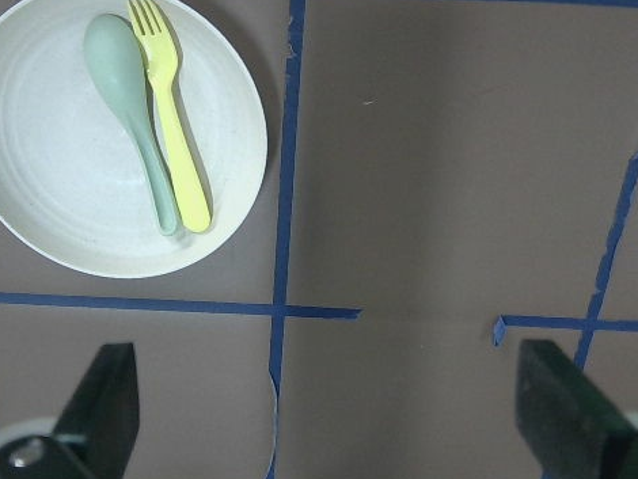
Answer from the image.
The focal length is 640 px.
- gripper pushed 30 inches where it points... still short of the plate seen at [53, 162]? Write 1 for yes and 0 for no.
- 0
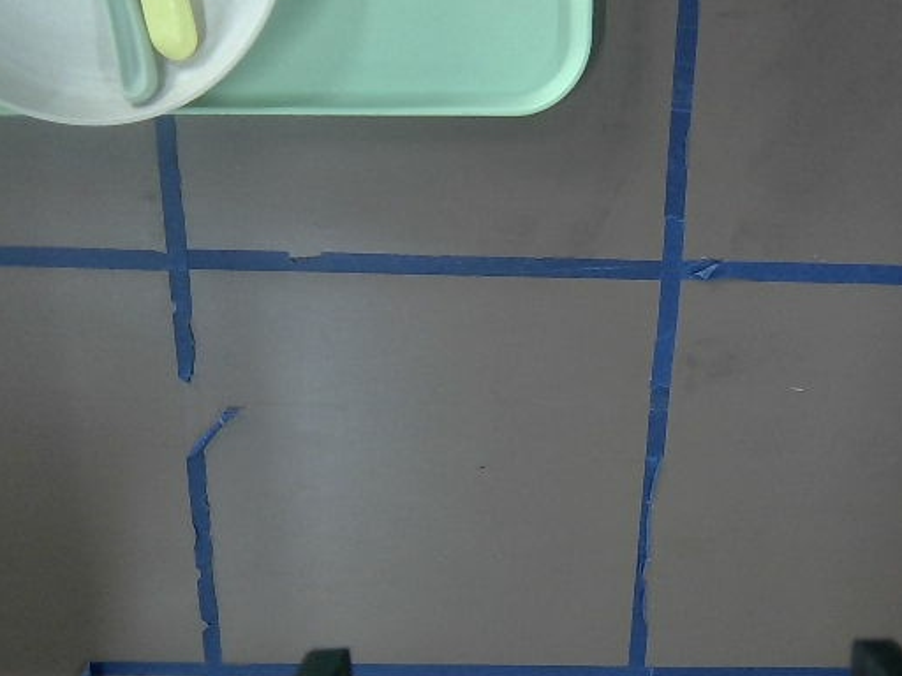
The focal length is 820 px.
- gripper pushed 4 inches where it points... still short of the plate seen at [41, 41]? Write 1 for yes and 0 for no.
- 1
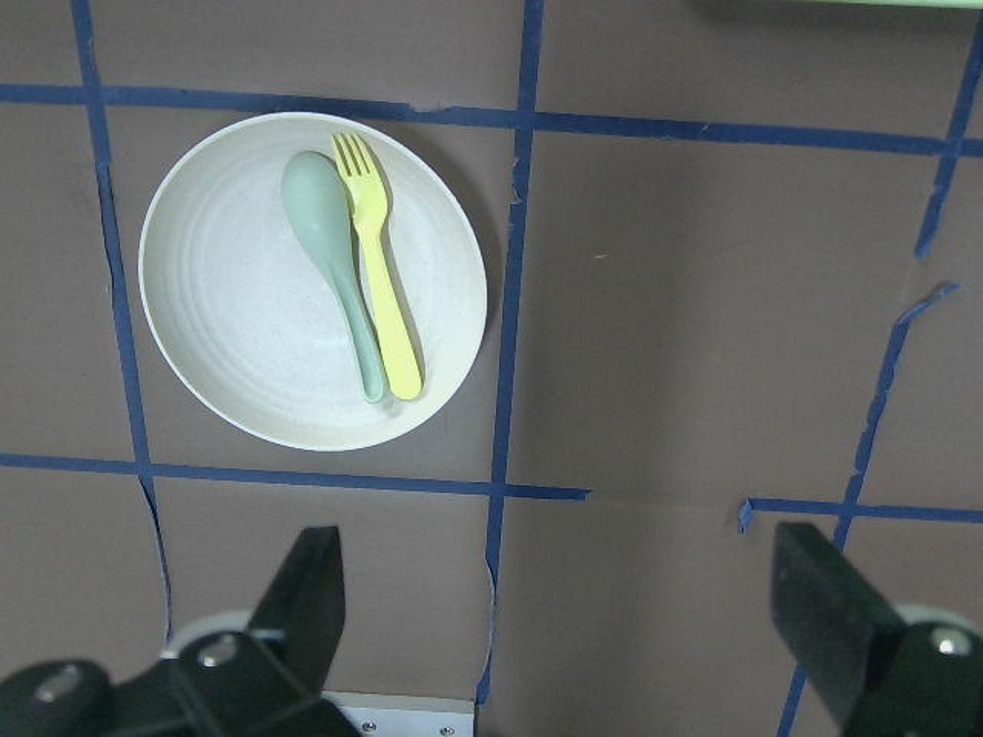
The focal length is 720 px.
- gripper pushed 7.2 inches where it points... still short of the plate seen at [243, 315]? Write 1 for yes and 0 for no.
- 1
